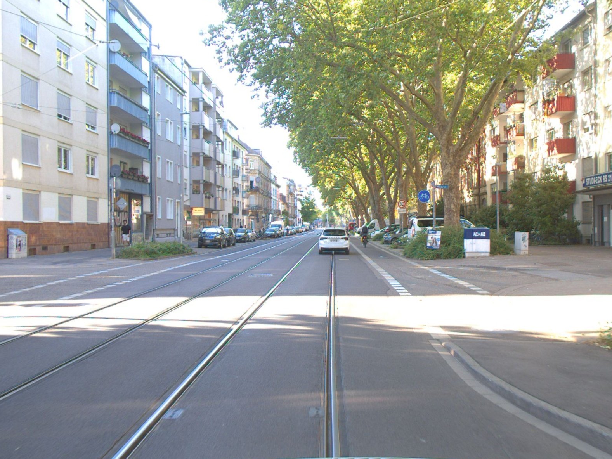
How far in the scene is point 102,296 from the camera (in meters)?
14.7

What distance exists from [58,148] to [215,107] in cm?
4050

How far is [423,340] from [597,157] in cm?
3544

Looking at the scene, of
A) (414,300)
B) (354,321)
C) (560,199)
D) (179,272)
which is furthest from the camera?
(560,199)

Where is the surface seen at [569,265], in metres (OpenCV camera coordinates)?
(9.84, 1.29, 22.98)

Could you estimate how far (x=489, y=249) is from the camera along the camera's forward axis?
2924 cm

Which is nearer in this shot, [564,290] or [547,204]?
[564,290]

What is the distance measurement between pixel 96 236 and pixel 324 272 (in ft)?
78.8

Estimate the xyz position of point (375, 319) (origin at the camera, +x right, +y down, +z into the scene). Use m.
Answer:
(1.16, 1.44, 10.49)

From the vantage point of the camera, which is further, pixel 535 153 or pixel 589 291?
pixel 535 153

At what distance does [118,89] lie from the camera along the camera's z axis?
47789 millimetres

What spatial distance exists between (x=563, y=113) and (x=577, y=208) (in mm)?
6578

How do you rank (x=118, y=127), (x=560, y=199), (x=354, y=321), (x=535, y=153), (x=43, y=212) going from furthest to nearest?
1. (x=535, y=153)
2. (x=118, y=127)
3. (x=560, y=199)
4. (x=43, y=212)
5. (x=354, y=321)

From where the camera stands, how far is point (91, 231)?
39.9 metres

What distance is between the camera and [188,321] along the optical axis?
33.9 feet

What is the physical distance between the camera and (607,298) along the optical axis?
12612 mm

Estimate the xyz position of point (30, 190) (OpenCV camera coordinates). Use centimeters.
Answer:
(-1378, -186, 3216)

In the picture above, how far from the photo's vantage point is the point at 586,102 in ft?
134

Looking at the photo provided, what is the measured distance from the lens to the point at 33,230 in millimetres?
32302

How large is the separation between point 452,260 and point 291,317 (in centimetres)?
1925

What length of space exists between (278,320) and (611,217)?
33.2 m

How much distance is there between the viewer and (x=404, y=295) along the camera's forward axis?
13780 mm

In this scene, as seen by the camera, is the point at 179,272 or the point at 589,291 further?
the point at 179,272
